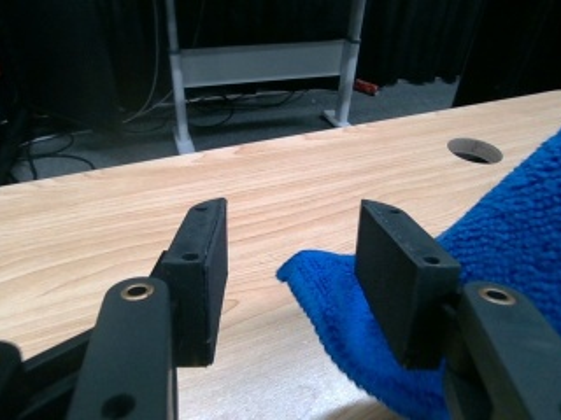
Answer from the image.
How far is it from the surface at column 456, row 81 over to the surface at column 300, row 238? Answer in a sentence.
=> The straight-line distance between the surface at column 456, row 81 and the surface at column 300, row 238 is 98.4 in.
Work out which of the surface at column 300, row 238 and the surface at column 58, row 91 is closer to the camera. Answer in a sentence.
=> From the camera's viewpoint, the closer of the surface at column 300, row 238 and the surface at column 58, row 91 is the surface at column 300, row 238.
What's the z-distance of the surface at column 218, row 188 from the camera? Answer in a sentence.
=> The image puts the surface at column 218, row 188 at a depth of 12.1 in.
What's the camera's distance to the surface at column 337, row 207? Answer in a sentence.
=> The surface at column 337, row 207 sits 11.7 in from the camera.
